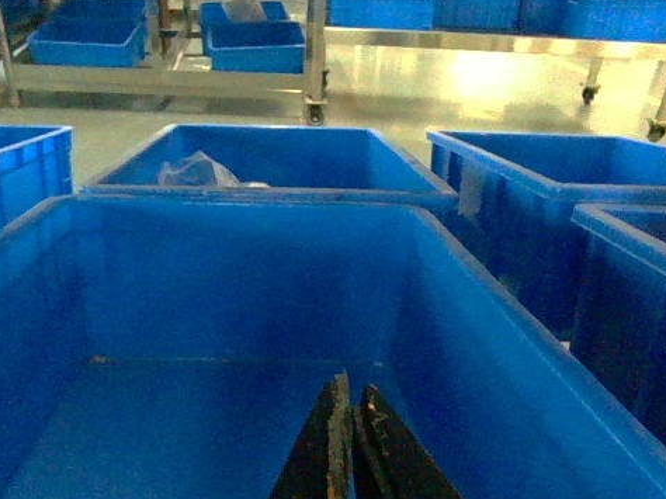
1. Taking the spot at pixel [662, 295] as the reference, how far behind it is the spot at pixel [472, 208] in depth? No need to be exact. Answer in a sentence.
The spot at pixel [472, 208] is more remote from the camera than the spot at pixel [662, 295] by 39cm.
2. Which one is more distant from the lens: the spot at pixel [564, 229] or the spot at pixel [10, 484]? Answer in a sentence.
For the spot at pixel [564, 229] versus the spot at pixel [10, 484], the deeper object is the spot at pixel [564, 229].
3. Depth to the spot at pixel [630, 163], please. No need to be exact. Answer in a sentence.
The distance between the lens and the spot at pixel [630, 163] is 96cm.
4. How far away does the spot at pixel [432, 162] sit from the point where this was shot? No need to be exact. Answer in a sentence.
The camera sees the spot at pixel [432, 162] at a depth of 96cm.
5. What's the range from the camera to the spot at pixel [618, 422]? No need to be exact. Answer in a sentence.
The depth of the spot at pixel [618, 422] is 21cm.
